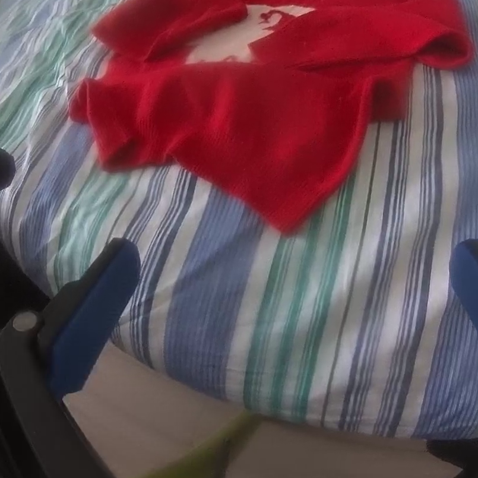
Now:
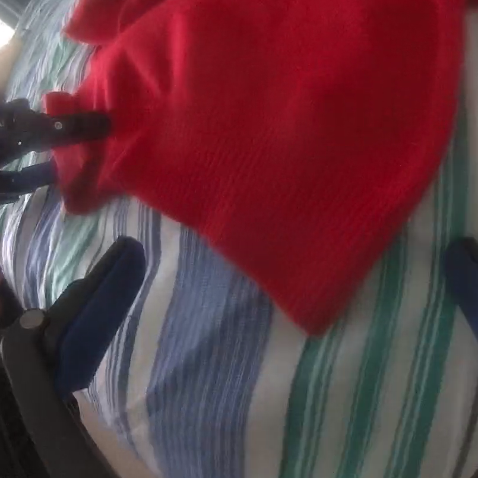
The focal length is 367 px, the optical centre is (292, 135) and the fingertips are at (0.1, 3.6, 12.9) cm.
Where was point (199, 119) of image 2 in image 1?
[234, 138]
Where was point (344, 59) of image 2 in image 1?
[313, 133]
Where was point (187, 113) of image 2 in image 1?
[226, 134]
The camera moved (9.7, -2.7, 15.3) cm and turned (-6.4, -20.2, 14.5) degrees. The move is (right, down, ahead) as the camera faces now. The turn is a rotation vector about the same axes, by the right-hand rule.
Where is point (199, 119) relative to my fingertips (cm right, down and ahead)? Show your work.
In image 1: (234, 138)
Lens distortion: small
Corrected for the turn = (234, 138) rotated by (6.4, 20.2, -14.5) degrees = (361, 95)
Parallax in x = 361 − 199 = 162 px
Pixels from centre = 361 − 292 = 69 px
Depth = (focal length × move right − pixels from centre × move ahead) ÷ parallax = (367 × 9.7 − 69 × 15.3) ÷ 162 = (3559.9 − 1055.7) ÷ 162 = 2504.2 ÷ 162 = 15.5 cm
Right of the camera = (x − centre x) × depth ÷ focal length = (199 − 292) × 15.5 ÷ 367 = -3.9 cm
Down from the camera = (y − centre y) × depth ÷ focal length = (119 − 135) × 15.5 ÷ 367 = -0.7 cm
From the fingertips = (right, down, depth) − fingertips = (-3.9, -0.7, 15.5) − (0.1, 3.6, 12.9) = (-4.0, -4.3, 2.6) cm
Between the fingers? no
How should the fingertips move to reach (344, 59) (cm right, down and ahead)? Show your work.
In image 1: (313, 133)
Lens distortion: small
Corrected for the turn = (313, 133) rotated by (6.4, 20.2, -14.5) degrees = (444, 67)
Parallax in x = 444 − 344 = 100 px
Pixels from centre = 444 − 292 = 152 px
Depth = (focal length × move right − pixels from centre × move ahead) ÷ parallax = (367 × 9.7 − 152 × 15.3) ÷ 100 = (3559.9 − 2325.6) ÷ 100 = 1234.3 ÷ 100 = 12.3 cm
Right of the camera = (x − centre x) × depth ÷ focal length = (344 − 292) × 12.3 ÷ 367 = 1.7 cm
Down from the camera = (y − centre y) × depth ÷ focal length = (59 − 135) × 12.3 ÷ 367 = -2.5 cm
From the fingertips = (right, down, depth) − fingertips = (1.7, -2.5, 12.3) − (0.1, 3.6, 12.9) = (1.6, -6.1, -0.6) cm
Between the fingers? no
